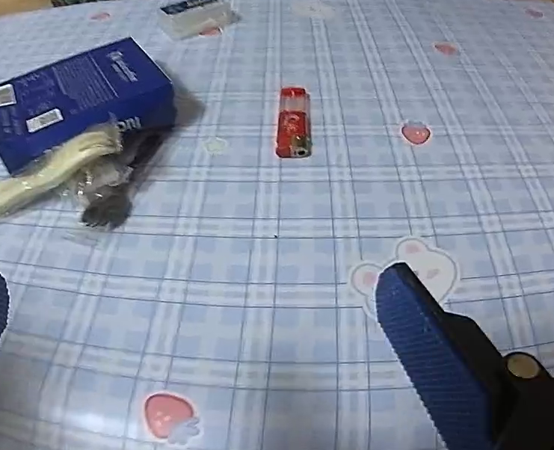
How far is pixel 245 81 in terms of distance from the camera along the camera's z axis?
41.4 cm

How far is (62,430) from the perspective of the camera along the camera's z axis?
0.681 feet

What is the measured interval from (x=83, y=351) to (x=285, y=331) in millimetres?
112

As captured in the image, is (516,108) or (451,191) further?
(516,108)

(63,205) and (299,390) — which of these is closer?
(299,390)

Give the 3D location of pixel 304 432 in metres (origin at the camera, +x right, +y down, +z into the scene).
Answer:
(0.017, 0.102, 0.211)

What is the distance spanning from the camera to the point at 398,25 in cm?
49.1

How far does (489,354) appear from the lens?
0.083 m

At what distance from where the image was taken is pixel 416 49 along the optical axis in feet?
1.473

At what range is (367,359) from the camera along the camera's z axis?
0.775 ft

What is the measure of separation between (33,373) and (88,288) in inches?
2.55

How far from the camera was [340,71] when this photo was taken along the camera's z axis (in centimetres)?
42.3

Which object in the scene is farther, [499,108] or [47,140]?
[499,108]

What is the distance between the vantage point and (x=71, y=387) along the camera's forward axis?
0.726 feet

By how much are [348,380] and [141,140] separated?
0.242 metres

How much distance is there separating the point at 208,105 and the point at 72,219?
158 millimetres

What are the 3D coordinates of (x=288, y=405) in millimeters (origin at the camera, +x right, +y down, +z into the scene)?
(9, 91, 220)

